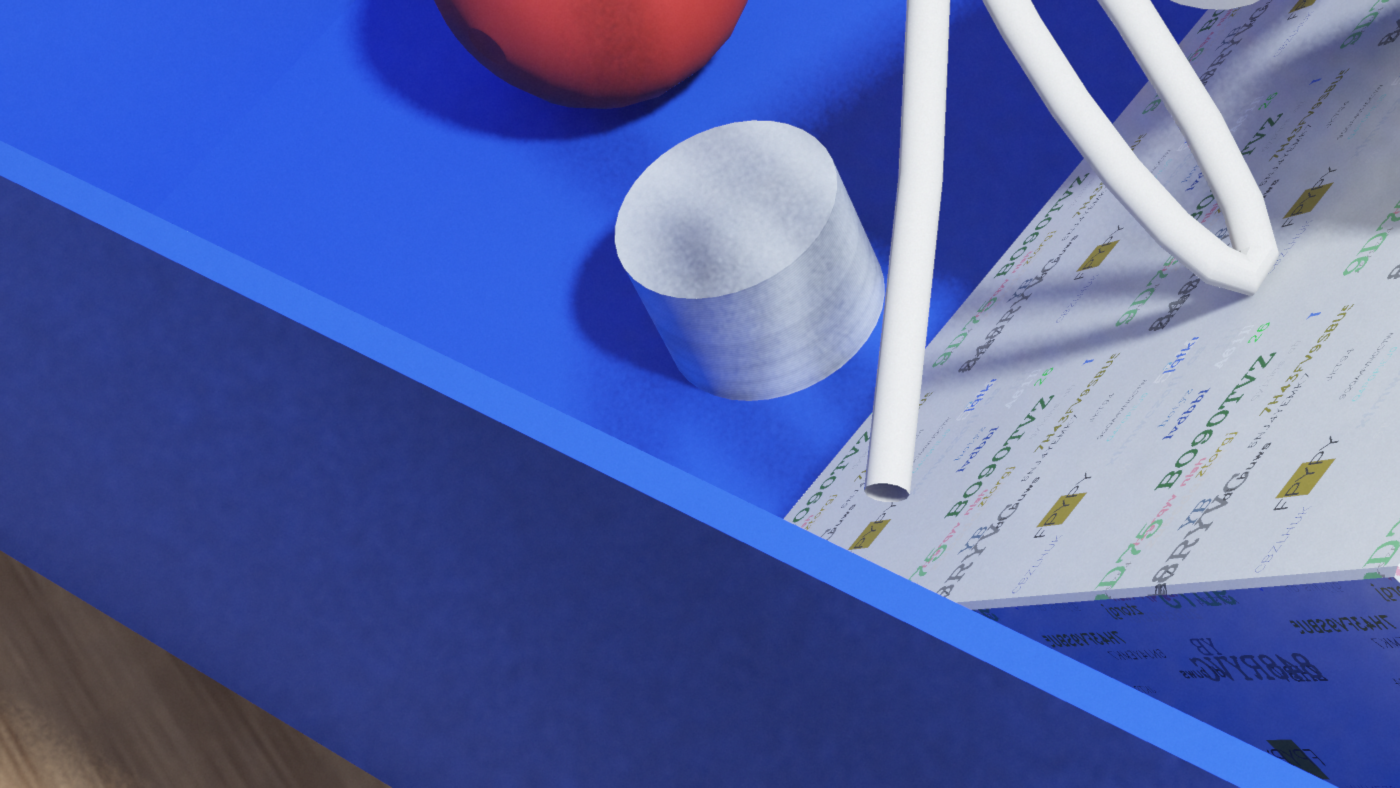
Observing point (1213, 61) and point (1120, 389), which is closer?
point (1120, 389)

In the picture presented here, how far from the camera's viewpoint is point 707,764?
455 millimetres

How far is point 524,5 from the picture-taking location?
640mm

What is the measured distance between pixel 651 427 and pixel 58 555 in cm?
11.2

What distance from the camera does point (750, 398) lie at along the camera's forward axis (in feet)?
2.04

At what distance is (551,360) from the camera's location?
644 mm

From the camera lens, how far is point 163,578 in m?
0.59

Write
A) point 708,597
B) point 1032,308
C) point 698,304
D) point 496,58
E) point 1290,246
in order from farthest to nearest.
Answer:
point 496,58 > point 698,304 > point 1032,308 > point 1290,246 > point 708,597

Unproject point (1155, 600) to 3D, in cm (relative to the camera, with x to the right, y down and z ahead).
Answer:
(5.4, 2.4, 40.8)

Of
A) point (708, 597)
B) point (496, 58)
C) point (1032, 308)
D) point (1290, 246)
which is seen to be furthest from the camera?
point (496, 58)

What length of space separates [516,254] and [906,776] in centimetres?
27.8

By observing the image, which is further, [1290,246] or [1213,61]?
[1213,61]

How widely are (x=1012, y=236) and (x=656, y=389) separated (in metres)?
0.07

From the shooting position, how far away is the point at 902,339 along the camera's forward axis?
0.44m

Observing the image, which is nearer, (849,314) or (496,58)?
(849,314)

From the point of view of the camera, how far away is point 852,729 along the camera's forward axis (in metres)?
0.40

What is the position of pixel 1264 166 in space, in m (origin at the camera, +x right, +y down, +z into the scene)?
(0.081, -0.033, 0.496)

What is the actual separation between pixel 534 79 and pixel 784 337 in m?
0.08

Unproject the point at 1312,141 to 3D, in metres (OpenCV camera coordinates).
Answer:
(0.087, -0.036, 0.488)

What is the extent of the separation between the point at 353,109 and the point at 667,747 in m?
0.28

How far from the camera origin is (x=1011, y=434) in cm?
49.0

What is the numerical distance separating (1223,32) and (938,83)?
0.386 feet

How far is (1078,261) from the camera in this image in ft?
1.74
